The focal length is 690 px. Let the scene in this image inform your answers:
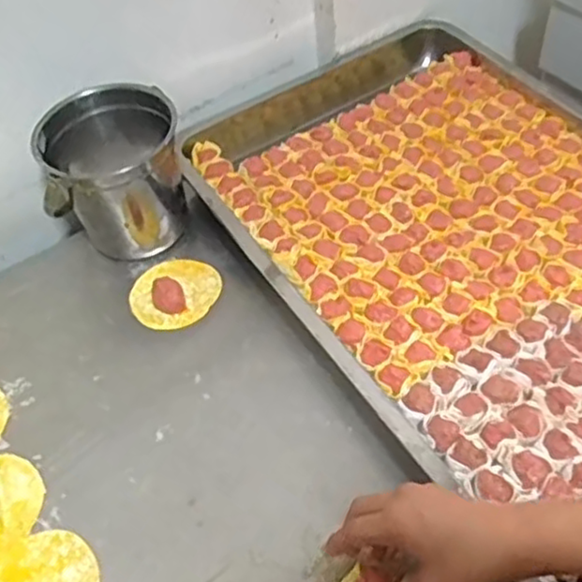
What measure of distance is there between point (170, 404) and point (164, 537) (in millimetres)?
114

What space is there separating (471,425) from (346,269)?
184 millimetres

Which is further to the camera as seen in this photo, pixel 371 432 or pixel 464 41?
pixel 464 41

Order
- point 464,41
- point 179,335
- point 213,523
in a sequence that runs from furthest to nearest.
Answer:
point 464,41, point 179,335, point 213,523

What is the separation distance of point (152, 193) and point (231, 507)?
11.88 inches

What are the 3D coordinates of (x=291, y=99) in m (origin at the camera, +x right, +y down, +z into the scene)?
(0.000, -0.230, 0.827)

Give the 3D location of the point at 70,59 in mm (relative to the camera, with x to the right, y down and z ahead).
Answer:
(-212, -223, 664)

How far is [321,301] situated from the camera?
62.0cm

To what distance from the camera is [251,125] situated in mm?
808

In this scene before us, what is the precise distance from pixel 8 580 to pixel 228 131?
0.50 meters

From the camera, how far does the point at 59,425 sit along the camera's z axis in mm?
600

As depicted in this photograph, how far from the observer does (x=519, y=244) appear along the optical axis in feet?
2.08

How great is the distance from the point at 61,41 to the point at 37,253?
22.5cm

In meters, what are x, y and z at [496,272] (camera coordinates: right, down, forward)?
(0.184, -0.017, 0.620)

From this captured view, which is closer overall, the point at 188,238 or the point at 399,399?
the point at 399,399

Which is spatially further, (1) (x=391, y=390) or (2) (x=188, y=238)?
(2) (x=188, y=238)

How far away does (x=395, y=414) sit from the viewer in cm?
52.8

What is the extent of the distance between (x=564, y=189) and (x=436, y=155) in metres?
0.13

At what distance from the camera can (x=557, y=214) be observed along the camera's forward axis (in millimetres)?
648

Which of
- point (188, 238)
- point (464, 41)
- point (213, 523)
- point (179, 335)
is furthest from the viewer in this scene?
point (464, 41)

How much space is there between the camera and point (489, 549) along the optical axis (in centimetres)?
40.5

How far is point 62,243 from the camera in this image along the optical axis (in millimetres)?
725

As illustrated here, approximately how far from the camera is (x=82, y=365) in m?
0.63
